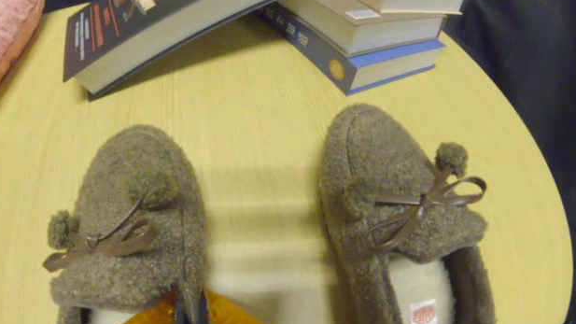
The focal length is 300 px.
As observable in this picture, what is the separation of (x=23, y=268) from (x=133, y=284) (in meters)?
0.120

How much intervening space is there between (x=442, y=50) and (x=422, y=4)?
7.82 inches

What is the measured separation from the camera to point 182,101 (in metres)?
0.268

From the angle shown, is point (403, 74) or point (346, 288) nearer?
point (346, 288)

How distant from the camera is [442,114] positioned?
314 millimetres

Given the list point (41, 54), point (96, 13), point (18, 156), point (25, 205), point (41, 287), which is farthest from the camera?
point (41, 54)

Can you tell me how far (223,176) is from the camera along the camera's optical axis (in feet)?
0.729

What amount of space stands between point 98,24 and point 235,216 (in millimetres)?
276

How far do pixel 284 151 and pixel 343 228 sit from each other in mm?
98

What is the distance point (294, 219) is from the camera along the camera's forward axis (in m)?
0.208

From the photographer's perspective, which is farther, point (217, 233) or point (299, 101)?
point (299, 101)

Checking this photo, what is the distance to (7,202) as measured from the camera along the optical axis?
0.553ft

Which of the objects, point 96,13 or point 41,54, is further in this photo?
point 41,54

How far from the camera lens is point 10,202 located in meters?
0.170

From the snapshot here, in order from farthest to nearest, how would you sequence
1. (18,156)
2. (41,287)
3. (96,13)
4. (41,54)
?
1. (41,54)
2. (96,13)
3. (18,156)
4. (41,287)

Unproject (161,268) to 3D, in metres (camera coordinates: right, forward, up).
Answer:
(-0.058, 0.126, -0.059)

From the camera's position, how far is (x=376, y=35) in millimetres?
263

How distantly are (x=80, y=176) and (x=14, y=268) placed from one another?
0.106 m

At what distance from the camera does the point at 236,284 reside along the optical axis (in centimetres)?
17.2

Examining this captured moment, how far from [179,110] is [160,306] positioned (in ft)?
0.663

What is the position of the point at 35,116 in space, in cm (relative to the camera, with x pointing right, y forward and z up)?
(-26.0, 23.2, 5.8)

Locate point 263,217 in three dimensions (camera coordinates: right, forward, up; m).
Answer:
(-0.016, 0.206, -0.044)

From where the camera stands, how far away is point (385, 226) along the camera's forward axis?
6.21 inches
